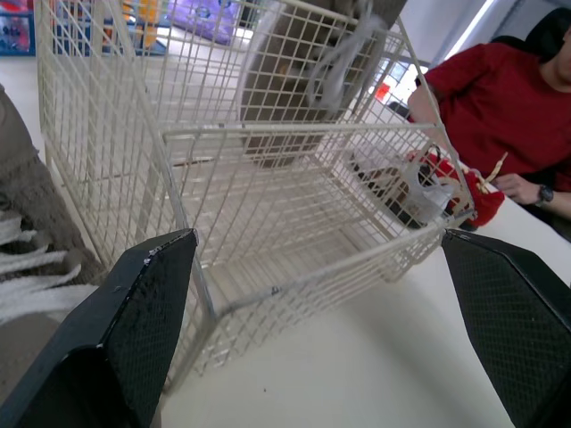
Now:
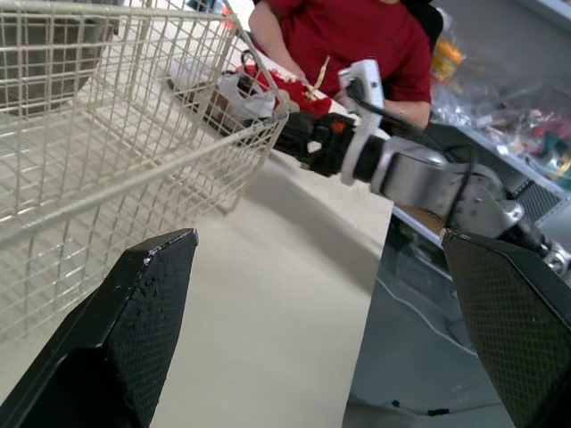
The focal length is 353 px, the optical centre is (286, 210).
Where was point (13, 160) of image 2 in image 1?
[255, 212]
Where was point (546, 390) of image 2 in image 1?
on the gripper
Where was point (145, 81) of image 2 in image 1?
[339, 156]
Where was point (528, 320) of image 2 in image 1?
on the gripper
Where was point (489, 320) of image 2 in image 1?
on the gripper
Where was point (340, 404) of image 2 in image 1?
out of view
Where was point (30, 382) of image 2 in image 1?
on the gripper
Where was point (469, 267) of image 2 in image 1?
on the gripper
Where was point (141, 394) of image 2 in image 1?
on the gripper
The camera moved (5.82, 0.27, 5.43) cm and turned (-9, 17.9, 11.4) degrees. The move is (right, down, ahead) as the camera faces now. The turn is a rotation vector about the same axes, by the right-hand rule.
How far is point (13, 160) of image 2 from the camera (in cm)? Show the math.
Match in image 1: (255, 212)
Lens distortion: small
Without the rotation = (255, 212) rotated by (9, -17.9, -11.4) degrees = (132, 172)
Disparity in x = 132 − 13 = 119 px
Pixels from centre = 132 − 286 = -154 px
Depth = (focal length × move right − pixels from centre × move ahead) ÷ disparity = (353 × 5.82 − (-154) × 5.43) ÷ 119 = (2054.46 − (-836.22)) ÷ 119 = 2890.68 ÷ 119 = 24.3 cm
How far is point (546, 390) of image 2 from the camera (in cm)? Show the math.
Match in image 1: it moves with the camera, so can't triangulate
Depth ≈ 6.1 cm
